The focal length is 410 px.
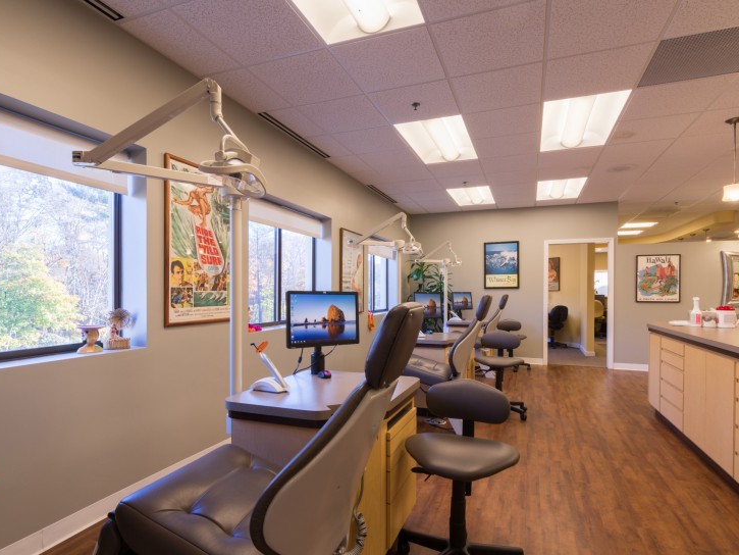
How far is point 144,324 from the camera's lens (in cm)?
243

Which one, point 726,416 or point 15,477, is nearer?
point 15,477

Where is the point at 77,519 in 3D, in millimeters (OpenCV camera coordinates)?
(-1446, 1202, 2046)

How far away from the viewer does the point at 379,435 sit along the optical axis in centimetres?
163

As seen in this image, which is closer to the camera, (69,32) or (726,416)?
(69,32)

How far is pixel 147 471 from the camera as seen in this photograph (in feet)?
7.92

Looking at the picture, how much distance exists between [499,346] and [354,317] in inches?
115

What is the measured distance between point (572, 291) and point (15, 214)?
9.08 m

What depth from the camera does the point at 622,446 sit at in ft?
10.7

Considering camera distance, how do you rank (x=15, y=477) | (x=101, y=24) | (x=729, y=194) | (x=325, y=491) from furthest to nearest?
1. (x=729, y=194)
2. (x=101, y=24)
3. (x=15, y=477)
4. (x=325, y=491)

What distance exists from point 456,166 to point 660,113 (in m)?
2.01

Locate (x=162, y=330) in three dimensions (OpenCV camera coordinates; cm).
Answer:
(-127, 32, 253)

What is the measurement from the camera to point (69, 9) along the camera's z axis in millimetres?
2057

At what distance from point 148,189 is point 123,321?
79 cm

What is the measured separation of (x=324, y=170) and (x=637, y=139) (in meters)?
3.13

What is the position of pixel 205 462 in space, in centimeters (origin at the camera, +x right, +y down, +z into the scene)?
(-55, 62, 138)

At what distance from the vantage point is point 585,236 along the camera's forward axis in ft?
22.1

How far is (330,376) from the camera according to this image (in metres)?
2.07

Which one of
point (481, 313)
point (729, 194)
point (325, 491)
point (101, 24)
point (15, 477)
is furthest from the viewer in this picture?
point (729, 194)

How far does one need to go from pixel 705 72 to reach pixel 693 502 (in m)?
2.70

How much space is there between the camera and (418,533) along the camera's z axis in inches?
75.5

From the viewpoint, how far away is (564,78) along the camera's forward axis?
2.75 metres

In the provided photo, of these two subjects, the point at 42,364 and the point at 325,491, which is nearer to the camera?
the point at 325,491
